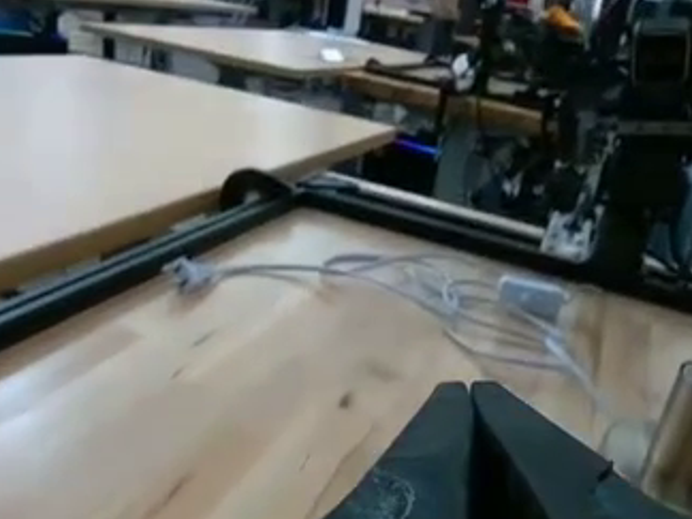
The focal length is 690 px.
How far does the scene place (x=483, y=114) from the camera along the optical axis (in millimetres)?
2350

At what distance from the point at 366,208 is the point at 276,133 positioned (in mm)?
407

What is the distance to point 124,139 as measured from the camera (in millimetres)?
977

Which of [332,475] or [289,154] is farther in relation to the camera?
[289,154]

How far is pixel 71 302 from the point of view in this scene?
1.652ft

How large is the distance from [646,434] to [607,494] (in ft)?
1.406

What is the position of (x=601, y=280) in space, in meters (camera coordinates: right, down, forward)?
(0.277, 0.023, 0.726)

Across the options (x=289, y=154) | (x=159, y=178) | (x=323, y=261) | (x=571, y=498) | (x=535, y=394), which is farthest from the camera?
(x=289, y=154)

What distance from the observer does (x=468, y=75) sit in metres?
2.482

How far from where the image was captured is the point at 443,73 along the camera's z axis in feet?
8.938

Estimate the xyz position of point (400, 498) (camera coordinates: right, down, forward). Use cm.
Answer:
(0.5, 2.3, 6.6)

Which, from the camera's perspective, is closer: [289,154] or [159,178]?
[159,178]

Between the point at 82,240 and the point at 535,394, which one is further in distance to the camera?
the point at 82,240

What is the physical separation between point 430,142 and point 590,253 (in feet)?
6.050

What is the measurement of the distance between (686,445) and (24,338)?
420 millimetres

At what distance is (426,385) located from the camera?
47.7cm

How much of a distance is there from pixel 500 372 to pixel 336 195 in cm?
39.8

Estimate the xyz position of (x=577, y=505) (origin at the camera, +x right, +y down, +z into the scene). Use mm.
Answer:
(22, 24, 63)

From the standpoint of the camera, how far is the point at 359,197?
0.871 m

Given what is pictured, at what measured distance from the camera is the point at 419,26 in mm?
4437

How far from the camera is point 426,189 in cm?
257.7

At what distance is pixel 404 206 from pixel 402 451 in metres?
0.786

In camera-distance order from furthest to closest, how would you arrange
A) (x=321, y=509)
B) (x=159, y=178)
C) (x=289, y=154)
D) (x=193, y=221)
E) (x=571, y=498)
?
(x=289, y=154)
(x=159, y=178)
(x=193, y=221)
(x=321, y=509)
(x=571, y=498)
